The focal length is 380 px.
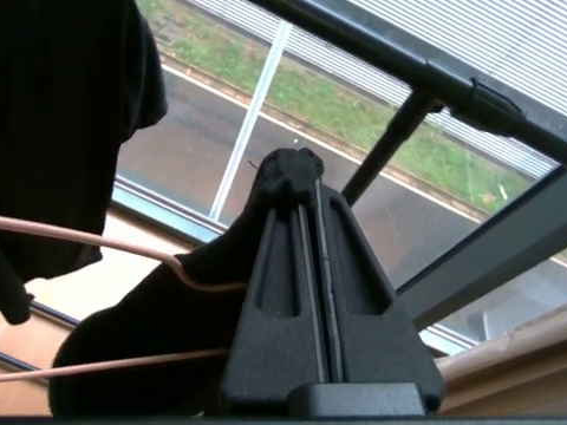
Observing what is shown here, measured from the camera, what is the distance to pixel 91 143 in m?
0.50

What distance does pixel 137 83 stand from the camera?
0.47 meters

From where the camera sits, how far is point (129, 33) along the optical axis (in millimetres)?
435

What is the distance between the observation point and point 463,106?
234 millimetres

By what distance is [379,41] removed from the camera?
0.768 feet

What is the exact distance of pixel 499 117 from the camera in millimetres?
232

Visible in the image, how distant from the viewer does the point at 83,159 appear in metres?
0.52

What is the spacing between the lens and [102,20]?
419 millimetres
